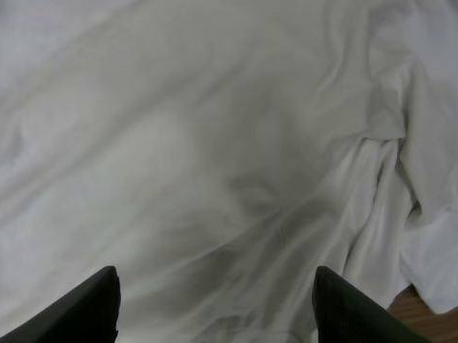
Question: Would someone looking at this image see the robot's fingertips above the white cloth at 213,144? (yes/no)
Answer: No.

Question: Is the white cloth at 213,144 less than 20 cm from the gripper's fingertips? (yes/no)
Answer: Yes.

